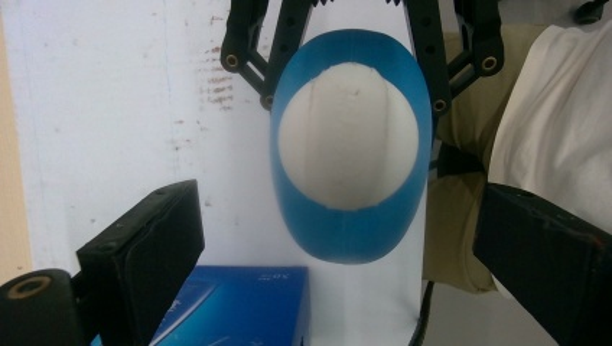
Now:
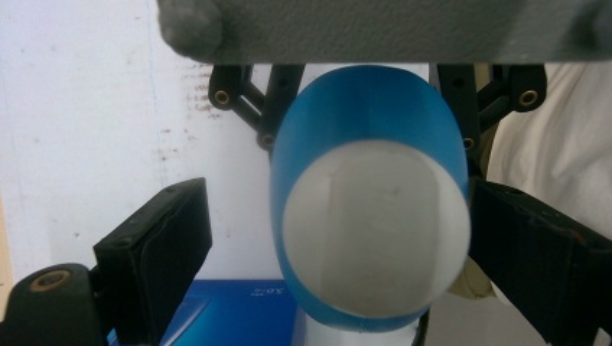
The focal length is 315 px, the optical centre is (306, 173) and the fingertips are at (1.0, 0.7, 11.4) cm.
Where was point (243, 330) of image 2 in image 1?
[250, 310]
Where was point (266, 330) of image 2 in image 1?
[272, 310]
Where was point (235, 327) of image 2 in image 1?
[243, 307]
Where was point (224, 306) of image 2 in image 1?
[231, 289]
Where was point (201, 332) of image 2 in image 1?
[210, 311]
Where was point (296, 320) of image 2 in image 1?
[301, 302]
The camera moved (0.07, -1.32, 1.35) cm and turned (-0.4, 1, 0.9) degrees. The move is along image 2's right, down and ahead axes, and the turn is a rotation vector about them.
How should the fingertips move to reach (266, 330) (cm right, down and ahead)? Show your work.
Match in image 1: (272, 310)
Lens distortion: small
Without the rotation = (272, 310) rotated by (0.4, -1, -0.9) degrees = (269, 308)
Parallax in y = 308 - 330 = -22 px
Pixels from centre = 308 - 173 = 135 px
Depth = (focal length * move down - pixels from centre * move ahead) / parallax = (315 * (-1.32) - 135 * 1.35) / (-22) = (-415.8 - 182.25) / (-22) = -598.05 / (-22) = 27.2 cm
Right of the camera ~ -3.5 cm
Down from the camera ~ 13.7 cm
From the fingertips = (right, down, depth) - fingertips = (-3.5, 13.7, 27.2) - (1.0, 0.7, 11.4) = (-4.5, 13.0, 15.8) cm
Is that point where the fingertips would close? no
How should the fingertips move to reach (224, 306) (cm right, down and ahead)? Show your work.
Match in image 1: (231, 289)
Lens distortion: small
Without the rotation = (231, 289) rotated by (0.4, -1, -0.9) degrees = (227, 288)
Parallax in y = 288 - 306 = -18 px
Pixels from centre = 288 - 173 = 115 px
Depth = (focal length * move down - pixels from centre * move ahead) / parallax = (315 * (-1.32) - 115 * 1.35) / (-18) = (-415.8 - 155.25) / (-18) = -571.05 / (-18) = 31.7 cm
Right of the camera = (x - centre x) * depth / focal length = (224 - 306) * 31.7 / 315 = -8.3 cm
Down from the camera = (y - centre y) * depth / focal length = (306 - 173) * 31.7 / 315 = 13.4 cm
From the fingertips = (right, down, depth) - fingertips = (-8.3, 13.4, 31.7) - (1.0, 0.7, 11.4) = (-9.3, 12.7, 20.3) cm
Is that point where the fingertips would close? no
